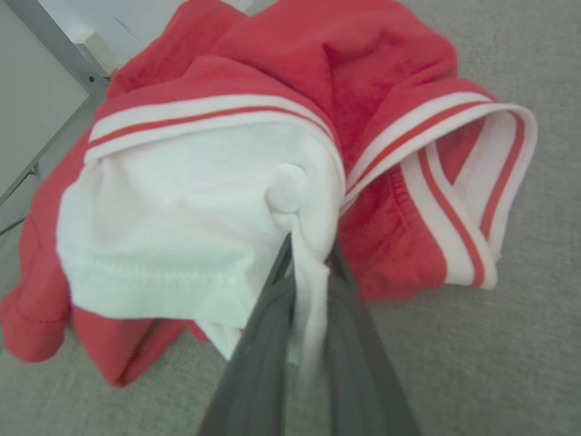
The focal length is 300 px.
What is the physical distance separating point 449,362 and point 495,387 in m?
0.015

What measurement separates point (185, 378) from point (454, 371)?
9.3 centimetres

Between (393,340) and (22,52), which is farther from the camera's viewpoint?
(22,52)

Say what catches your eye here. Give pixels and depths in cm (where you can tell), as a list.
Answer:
- metal strip (46, 36): 54.9 cm
- garment (306, 91)

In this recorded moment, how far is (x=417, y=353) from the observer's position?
9.3cm

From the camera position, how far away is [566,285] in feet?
0.308

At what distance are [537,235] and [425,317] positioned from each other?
0.055 metres

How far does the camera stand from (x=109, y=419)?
104 mm

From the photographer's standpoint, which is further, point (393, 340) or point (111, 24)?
point (111, 24)

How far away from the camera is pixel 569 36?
0.551ft

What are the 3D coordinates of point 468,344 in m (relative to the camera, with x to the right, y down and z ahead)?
(0.060, 0.042, 0.091)

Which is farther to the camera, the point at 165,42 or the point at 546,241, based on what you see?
the point at 165,42

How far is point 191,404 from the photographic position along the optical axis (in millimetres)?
100

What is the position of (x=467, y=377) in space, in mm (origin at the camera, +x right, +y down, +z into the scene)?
(57, 51, 87)

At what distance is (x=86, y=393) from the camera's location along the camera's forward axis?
0.363 ft

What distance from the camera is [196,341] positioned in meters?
0.111

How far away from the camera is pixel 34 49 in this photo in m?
0.551

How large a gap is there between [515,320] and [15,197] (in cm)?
82.1
